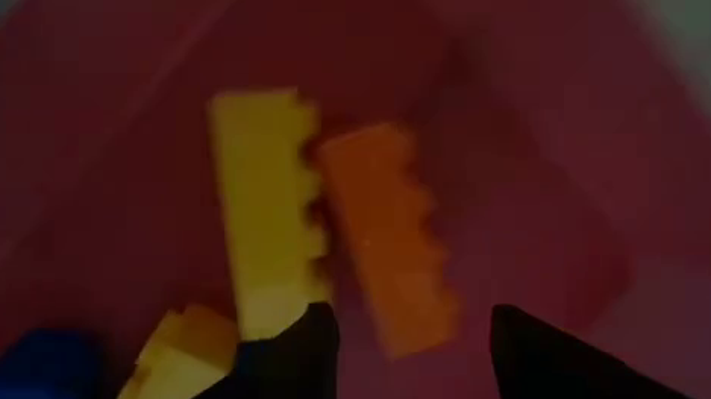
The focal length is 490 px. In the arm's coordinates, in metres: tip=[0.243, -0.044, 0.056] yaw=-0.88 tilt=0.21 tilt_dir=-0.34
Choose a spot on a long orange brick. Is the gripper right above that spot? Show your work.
Long orange brick: pixel (388, 237)
Where the gripper would land: (397, 293)
Error right in the image ≈ -0.002 m
Error up in the image ≈ 0.015 m
Image right, in the arm's axes = (cos(yaw), sin(yaw)) = (cos(-0.88), sin(-0.88)) = (0.637, -0.771)
Image up, in the arm's axes = (-sin(yaw), cos(yaw)) = (0.771, 0.637)
Move = error right × image right + error up × image up = -0.002 × (0.637, -0.771) + 0.015 × (0.771, 0.637) = (0.010, 0.011) m
Target = tip + move = (0.243, -0.044) + (0.010, 0.011) = (0.253, -0.033) m
Distance to move = √(0.010² + 0.011²) = 0.015 m
Lined up (within 0.02 m)? 0.015 < 0.02, so yes
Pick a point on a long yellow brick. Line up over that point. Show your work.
Long yellow brick: pixel (264, 205)
Where the gripper would land: (397, 293)
Error right in the image ≈ -0.034 m
Error up in the image ≈ 0.024 m
Image right, in the arm's axes = (cos(yaw), sin(yaw)) = (cos(-0.88), sin(-0.88)) = (0.637, -0.771)
Image up, in the arm's axes = (-sin(yaw), cos(yaw)) = (0.771, 0.637)
Move = error right × image right + error up × image up = -0.034 × (0.637, -0.771) + 0.024 × (0.771, 0.637) = (-0.003, 0.042) m
Target = tip + move = (0.243, -0.044) + (-0.003, 0.042) = (0.240, -0.002) m
Distance to move = √((-0.003)² + 0.042²) = 0.042 m
Already lined up (within 0.02 m)? 0.042 ≥ 0.02, so no
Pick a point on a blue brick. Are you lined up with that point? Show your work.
Blue brick: pixel (29, 389)
Where the gripper would land: (397, 293)
Error right in the image ≈ -0.098 m
Error up in the image ≈ -0.024 m
Image right, in the arm's axes = (cos(yaw), sin(yaw)) = (cos(-0.88), sin(-0.88)) = (0.637, -0.771)
Image up, in the arm's axes = (-sin(yaw), cos(yaw)) = (0.771, 0.637)
Move = error right × image right + error up × image up = -0.098 × (0.637, -0.771) + (-0.024) × (0.771, 0.637) = (-0.081, 0.060) m
Target = tip + move = (0.243, -0.044) + (-0.081, 0.060) = (0.162, 0.016) m
Distance to move = √((-0.081)² + 0.060²) = 0.101 m
Lined up (within 0.02 m)? 0.101 ≥ 0.02, so no
